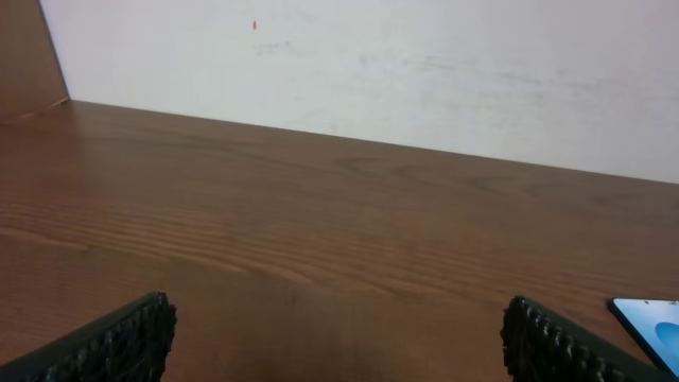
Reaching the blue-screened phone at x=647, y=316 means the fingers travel 11.1 inches to the right, 6.7 inches down and 6.3 inches forward.
